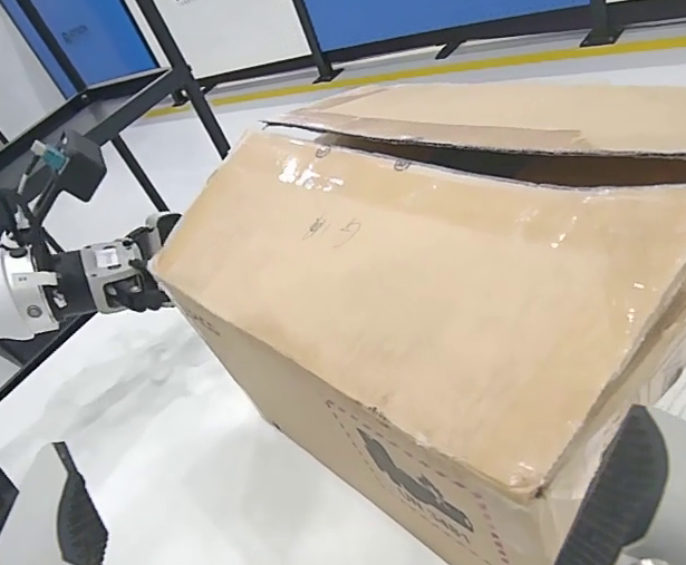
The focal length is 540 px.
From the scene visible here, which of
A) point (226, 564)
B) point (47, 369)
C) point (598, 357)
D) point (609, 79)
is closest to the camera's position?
point (598, 357)

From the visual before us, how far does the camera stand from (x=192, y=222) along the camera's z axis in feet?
1.24

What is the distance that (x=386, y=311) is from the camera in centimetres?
23.1

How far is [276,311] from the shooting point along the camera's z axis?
0.27 metres

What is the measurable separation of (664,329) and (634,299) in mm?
24

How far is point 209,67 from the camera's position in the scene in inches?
145.38

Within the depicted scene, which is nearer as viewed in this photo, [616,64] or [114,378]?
[114,378]

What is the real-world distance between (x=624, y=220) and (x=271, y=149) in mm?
233

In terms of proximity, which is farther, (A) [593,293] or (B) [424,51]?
(B) [424,51]

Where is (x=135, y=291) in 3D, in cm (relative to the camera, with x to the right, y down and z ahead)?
(-19.1, 1.5, 49.7)

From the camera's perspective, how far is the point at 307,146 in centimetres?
34.3

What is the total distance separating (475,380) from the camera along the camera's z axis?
18.6 cm

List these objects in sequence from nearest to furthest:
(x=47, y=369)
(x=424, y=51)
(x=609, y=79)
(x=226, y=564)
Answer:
(x=226, y=564)
(x=47, y=369)
(x=609, y=79)
(x=424, y=51)

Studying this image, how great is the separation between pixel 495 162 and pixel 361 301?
10.5cm

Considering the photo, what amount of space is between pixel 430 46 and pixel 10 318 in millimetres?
2714

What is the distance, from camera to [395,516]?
12.79 inches

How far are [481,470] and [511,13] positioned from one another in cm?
271.8

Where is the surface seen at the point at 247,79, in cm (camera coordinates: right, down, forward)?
(-62.6, -120.3, 362.9)

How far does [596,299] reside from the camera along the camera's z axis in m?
0.18

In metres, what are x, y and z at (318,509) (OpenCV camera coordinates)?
(-0.022, 0.164, 0.362)

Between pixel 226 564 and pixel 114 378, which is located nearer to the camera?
pixel 226 564

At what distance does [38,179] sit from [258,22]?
10.182 feet

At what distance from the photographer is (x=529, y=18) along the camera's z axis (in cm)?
248.1
